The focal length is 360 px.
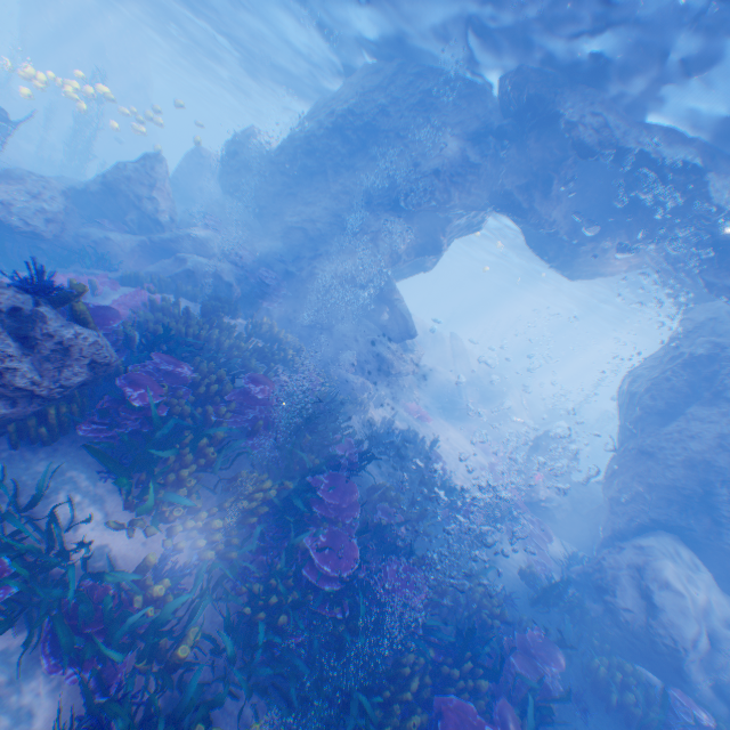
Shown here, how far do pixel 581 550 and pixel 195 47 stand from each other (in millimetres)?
41217

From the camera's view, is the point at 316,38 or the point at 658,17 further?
the point at 316,38

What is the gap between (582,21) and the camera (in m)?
8.33

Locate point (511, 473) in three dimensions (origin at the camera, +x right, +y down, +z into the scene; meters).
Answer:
(6.96, 5.18, 17.34)

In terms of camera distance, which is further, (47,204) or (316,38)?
(316,38)

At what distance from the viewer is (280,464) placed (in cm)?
779

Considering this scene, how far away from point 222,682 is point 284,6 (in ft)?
70.7

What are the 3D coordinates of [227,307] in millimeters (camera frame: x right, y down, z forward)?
(-4695, -1968, 12469)

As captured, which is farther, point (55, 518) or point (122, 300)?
point (122, 300)

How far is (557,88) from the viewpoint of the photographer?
412 inches

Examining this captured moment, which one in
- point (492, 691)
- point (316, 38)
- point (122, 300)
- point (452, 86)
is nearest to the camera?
point (492, 691)

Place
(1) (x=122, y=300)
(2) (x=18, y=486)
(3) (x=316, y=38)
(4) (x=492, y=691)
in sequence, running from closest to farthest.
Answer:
(2) (x=18, y=486) < (4) (x=492, y=691) < (1) (x=122, y=300) < (3) (x=316, y=38)

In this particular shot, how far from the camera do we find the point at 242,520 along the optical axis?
634 cm

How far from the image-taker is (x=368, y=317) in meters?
17.3

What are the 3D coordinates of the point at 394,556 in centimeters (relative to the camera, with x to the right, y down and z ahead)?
(63, 412, 786)

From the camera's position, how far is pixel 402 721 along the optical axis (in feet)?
18.0

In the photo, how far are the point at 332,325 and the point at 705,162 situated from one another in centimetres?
1297

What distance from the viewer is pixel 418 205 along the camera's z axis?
539 inches

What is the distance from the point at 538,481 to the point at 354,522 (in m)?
10.6

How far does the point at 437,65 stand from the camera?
42.8ft

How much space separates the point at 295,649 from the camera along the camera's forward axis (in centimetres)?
573

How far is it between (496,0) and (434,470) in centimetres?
1395

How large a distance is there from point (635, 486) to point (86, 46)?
53874 mm
